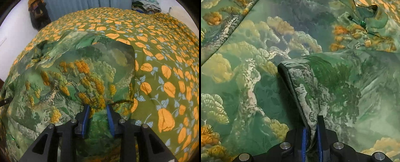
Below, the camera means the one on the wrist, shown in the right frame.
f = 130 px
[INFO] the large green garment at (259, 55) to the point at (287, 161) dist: 91 millimeters
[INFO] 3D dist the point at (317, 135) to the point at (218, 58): 104 millimeters
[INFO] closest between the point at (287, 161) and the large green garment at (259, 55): the point at (287, 161)
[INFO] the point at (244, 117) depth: 94 millimeters
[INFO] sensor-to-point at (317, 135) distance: 93 millimeters
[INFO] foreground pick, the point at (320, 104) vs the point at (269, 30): the point at (320, 104)
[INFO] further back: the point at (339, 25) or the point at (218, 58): the point at (339, 25)
